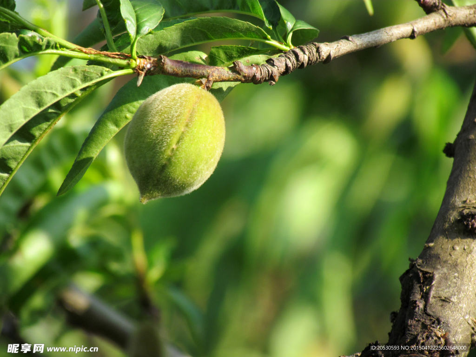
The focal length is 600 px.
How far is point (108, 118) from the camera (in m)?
0.19
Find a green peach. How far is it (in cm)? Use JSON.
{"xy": [175, 141], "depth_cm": 19.2}
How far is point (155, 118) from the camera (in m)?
0.19
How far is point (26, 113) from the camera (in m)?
0.17
